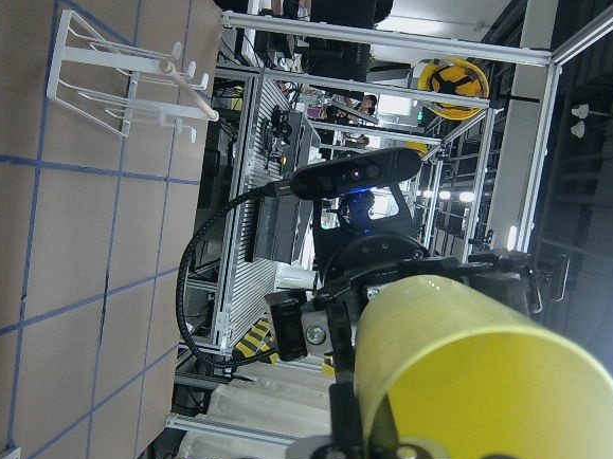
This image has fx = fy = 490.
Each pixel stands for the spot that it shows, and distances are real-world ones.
pixel x=282, y=92–pixel x=64, y=90 distance ... 68.8 inches
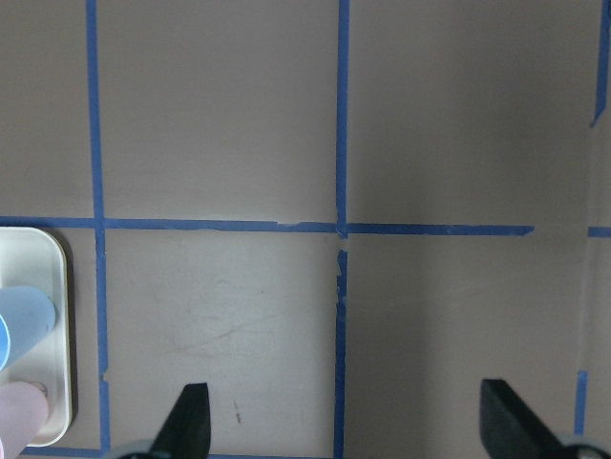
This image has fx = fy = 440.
pixel x=496, y=438–pixel x=384, y=124 distance ... 13.2 inches
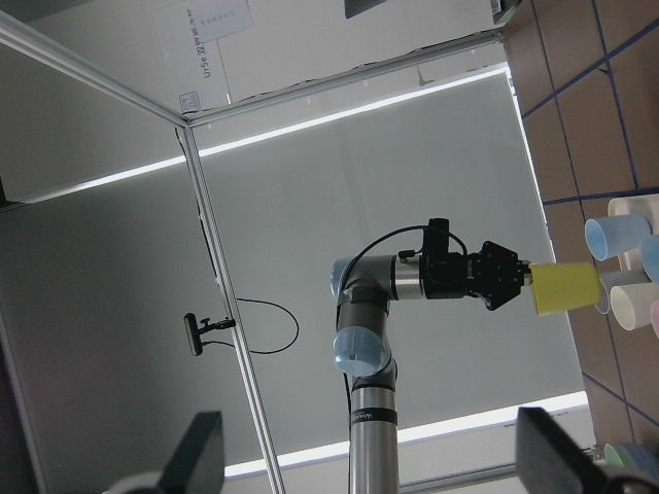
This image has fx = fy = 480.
pixel x=136, y=255–pixel x=127, y=256 distance ... 2.2 inches
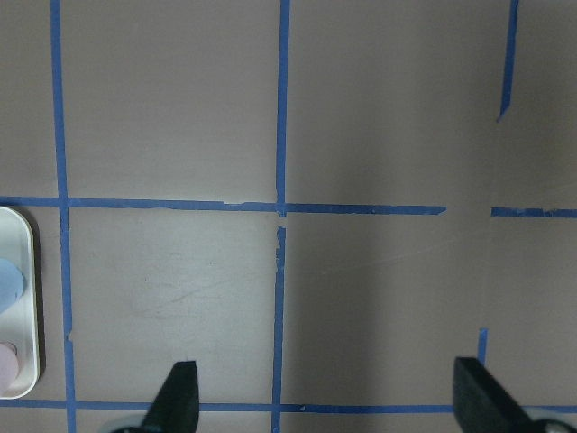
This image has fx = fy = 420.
pixel x=290, y=64–pixel x=509, y=249 distance ... 12.7 inches
